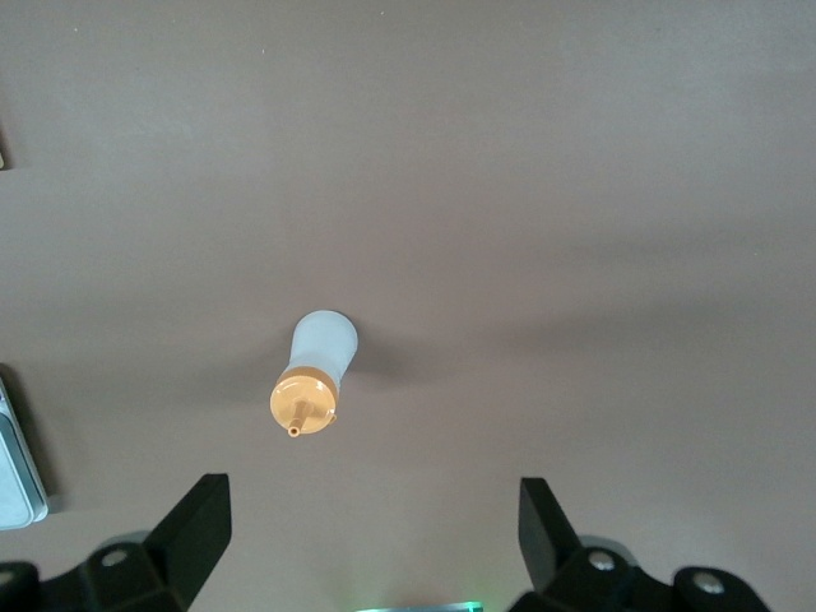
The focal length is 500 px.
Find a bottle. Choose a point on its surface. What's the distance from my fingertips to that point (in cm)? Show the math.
Where the fingertips would meet: at (378, 487), depth ~ 16.4 cm
Bottle: at (324, 341), depth ~ 47.3 cm
Ahead = object depth - fingertip depth = 47.3 - 16.4 = 30.9 cm
Right of the fingertips ~ -7.2 cm
Down from the fingertips ~ -2.8 cm
Straight-line distance = sqrt(ahead**2 + right**2 + down**2) = sqrt(30.9**2 + (-7.2)**2 + (-2.8)**2) = 31.9 cm
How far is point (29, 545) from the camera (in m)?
0.63
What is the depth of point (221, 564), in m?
0.64
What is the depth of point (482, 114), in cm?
48.6
